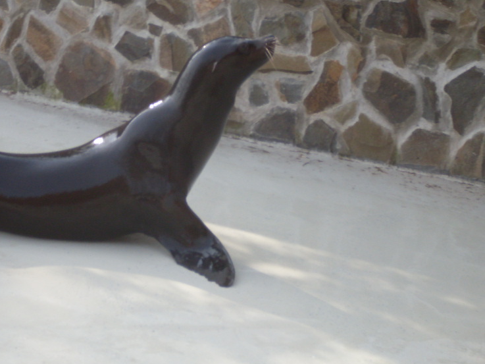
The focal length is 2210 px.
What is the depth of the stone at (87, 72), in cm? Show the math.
Opposite edges: (96, 46), (69, 100)
True span ≈ 26.0 cm
Span in pixels = √((96 - 69)² + (100 - 46)²) = 60 px
Distance from the camera = focal length × true span / span in pixels = 2210 × 26.0 / 60 = 957.7 cm
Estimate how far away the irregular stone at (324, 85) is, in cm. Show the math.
Opposite edges: (338, 62), (309, 113)
True span ≈ 24.0 cm
Span in pixels = √((338 - 309)² + (113 - 62)²) = 59 px
Distance from the camera = focal length × true span / span in pixels = 2210 × 24.0 / 59 = 899.0 cm
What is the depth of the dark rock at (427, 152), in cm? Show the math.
Opposite edges: (400, 149), (449, 149)
True span ≈ 19.7 cm
Span in pixels = 449 - 400 = 49 px
Distance from the camera = focal length × true span / span in pixels = 2210 × 19.7 / 49 = 888.5 cm
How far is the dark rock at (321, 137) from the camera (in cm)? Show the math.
Opposite edges: (303, 137), (336, 137)
True span ≈ 13.7 cm
Span in pixels = 336 - 303 = 33 px
Distance from the camera = focal length × true span / span in pixels = 2210 × 13.7 / 33 = 917.5 cm
